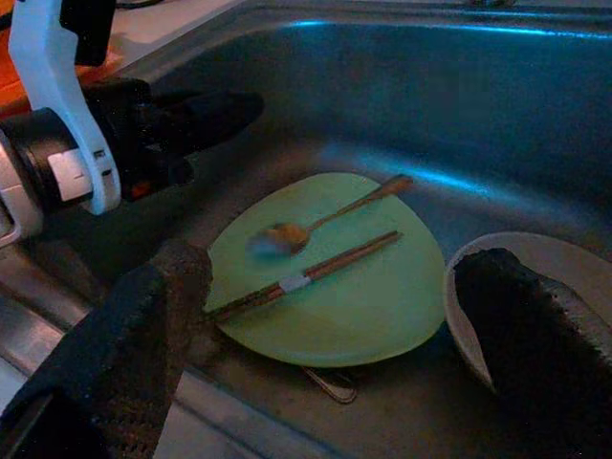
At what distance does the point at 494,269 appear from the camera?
0.281ft

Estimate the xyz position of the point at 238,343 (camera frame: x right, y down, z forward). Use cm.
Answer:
(-5.4, 9.8, 31.5)

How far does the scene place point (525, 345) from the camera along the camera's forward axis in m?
0.075

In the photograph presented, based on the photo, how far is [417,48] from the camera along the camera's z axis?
0.357m

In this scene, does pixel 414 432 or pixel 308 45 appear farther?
pixel 308 45

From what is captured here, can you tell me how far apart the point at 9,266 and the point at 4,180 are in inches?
1.93

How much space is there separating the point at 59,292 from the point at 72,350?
0.135 m

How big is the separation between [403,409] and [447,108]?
27.6cm

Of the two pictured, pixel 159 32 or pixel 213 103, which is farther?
pixel 159 32

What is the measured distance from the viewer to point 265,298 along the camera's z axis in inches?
12.84

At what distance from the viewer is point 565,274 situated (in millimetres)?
308

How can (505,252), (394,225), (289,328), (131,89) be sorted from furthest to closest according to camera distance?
(394,225) > (289,328) > (131,89) > (505,252)

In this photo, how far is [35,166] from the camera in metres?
0.168

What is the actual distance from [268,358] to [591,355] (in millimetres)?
271

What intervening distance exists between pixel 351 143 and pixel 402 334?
0.768 feet

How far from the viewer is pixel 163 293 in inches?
2.96

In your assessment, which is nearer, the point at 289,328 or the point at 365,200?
the point at 289,328

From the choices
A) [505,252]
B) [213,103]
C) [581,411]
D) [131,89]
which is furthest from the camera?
[213,103]

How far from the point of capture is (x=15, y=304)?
167mm

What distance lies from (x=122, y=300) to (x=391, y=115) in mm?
383

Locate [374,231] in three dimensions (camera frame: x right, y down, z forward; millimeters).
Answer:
(68, 7, 377)

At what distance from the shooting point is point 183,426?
12.2cm

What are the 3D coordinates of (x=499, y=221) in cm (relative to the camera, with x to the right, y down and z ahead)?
(18.8, -0.3, 36.9)
